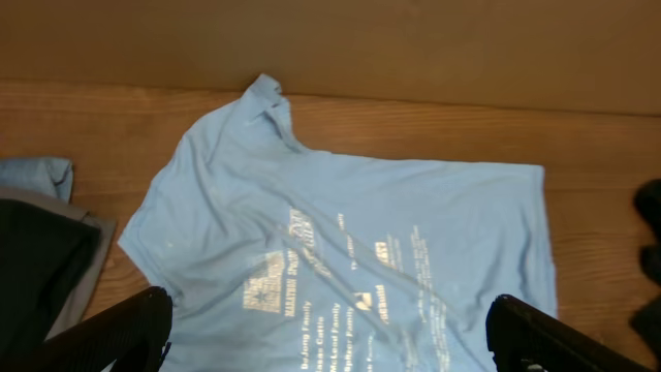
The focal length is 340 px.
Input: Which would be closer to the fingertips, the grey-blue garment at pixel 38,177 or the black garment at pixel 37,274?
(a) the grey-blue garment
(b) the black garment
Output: b
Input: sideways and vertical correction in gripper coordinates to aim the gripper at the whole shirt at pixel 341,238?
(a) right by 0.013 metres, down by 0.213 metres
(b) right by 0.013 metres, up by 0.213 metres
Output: a
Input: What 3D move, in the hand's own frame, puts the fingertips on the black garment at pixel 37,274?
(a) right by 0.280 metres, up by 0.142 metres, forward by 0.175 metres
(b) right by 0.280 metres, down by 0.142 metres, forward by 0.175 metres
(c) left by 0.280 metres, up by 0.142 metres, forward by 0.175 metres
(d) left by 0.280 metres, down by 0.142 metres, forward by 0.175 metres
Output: d
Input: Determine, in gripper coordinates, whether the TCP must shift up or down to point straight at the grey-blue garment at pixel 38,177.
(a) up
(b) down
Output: b
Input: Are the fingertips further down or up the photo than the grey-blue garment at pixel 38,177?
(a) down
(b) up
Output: a
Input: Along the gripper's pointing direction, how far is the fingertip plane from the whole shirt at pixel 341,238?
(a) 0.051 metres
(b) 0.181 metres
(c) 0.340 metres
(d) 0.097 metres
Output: c
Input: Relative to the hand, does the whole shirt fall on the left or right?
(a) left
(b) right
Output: b
